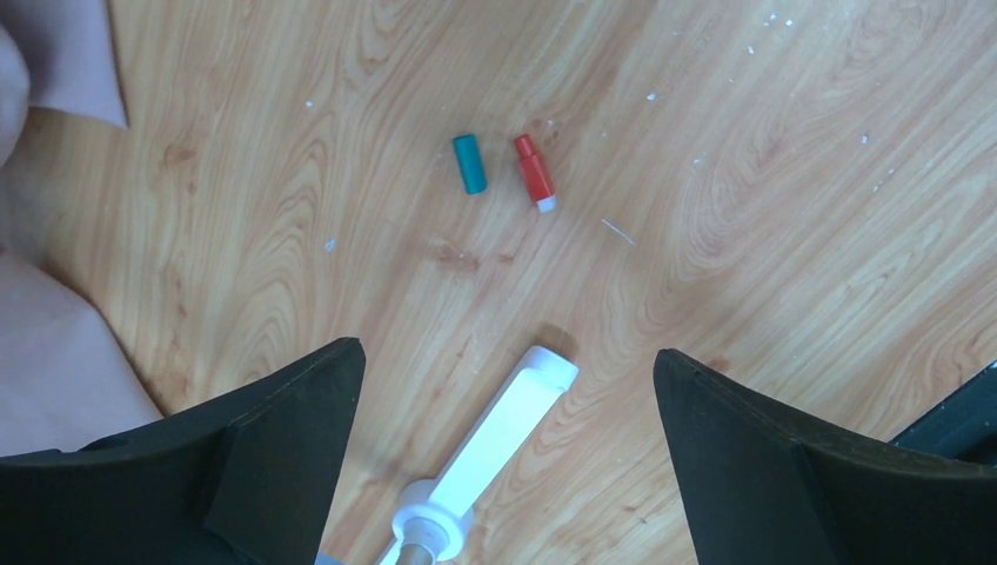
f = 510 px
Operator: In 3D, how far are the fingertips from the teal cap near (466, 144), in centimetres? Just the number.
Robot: 15.1
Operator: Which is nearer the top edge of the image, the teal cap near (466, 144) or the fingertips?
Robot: the teal cap near (466, 144)
